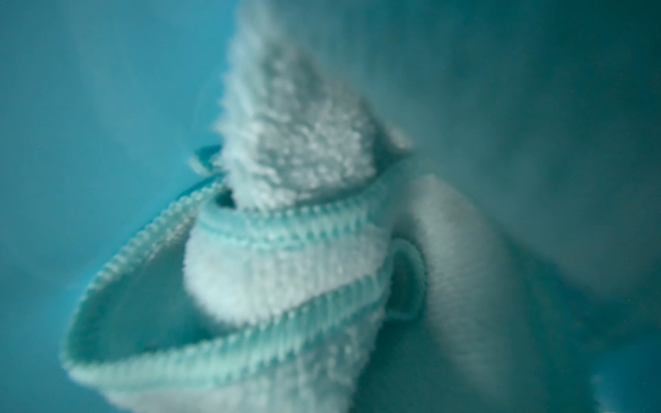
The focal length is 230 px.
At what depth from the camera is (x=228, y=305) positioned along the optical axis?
55 mm

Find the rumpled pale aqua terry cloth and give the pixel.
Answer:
(286, 257)

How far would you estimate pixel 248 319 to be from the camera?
5.5 cm

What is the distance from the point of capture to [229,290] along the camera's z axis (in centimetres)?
5.5

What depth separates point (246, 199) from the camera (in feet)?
0.19

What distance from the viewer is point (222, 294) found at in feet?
0.18

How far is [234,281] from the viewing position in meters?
0.06
